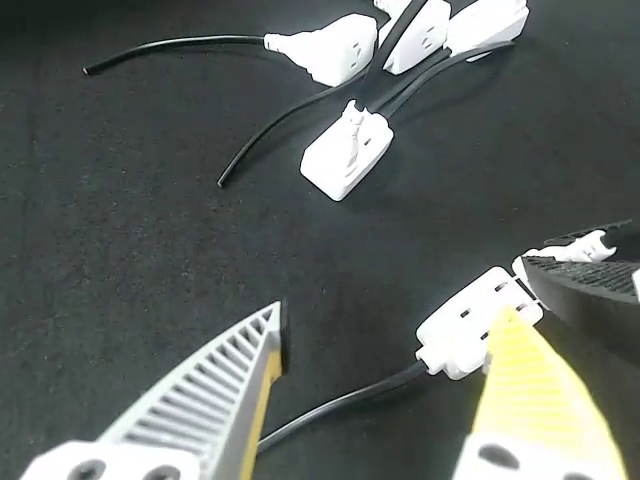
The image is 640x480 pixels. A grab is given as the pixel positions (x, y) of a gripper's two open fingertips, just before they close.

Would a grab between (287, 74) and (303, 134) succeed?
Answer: No

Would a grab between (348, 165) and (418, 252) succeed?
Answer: No

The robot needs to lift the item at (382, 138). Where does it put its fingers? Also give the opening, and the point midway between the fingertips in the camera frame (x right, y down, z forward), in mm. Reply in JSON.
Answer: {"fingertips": [[312, 109], [401, 172]], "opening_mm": 59, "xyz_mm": [23, -48, 232]}

